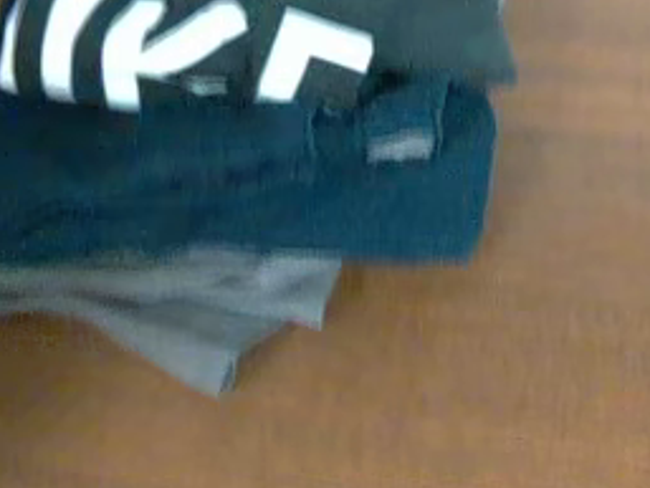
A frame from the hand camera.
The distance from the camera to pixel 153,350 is 0.38 metres.
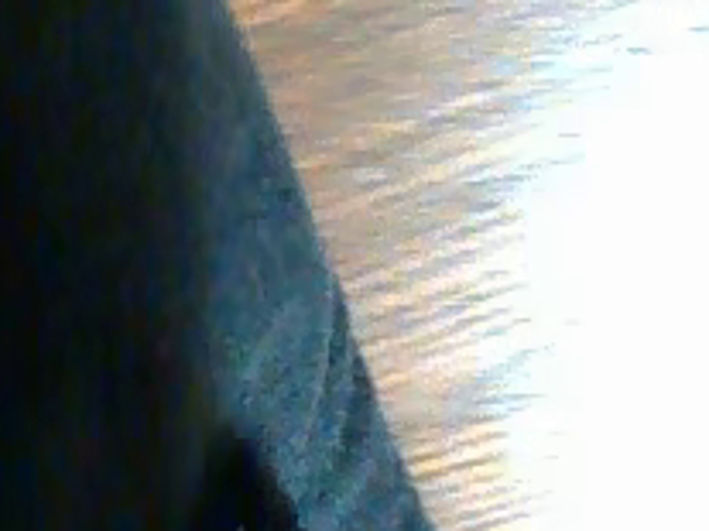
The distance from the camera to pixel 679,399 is 0.12 metres.
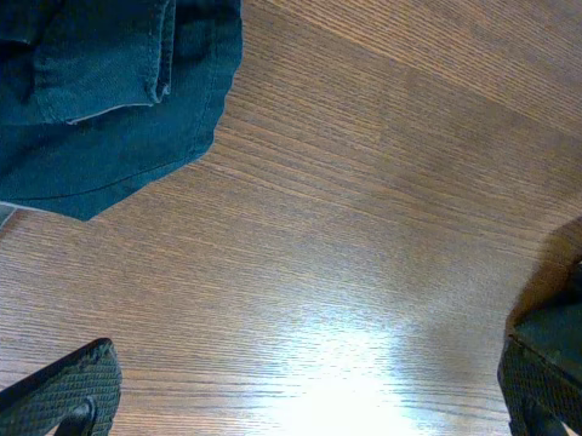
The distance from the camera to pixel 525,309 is 0.34 metres.
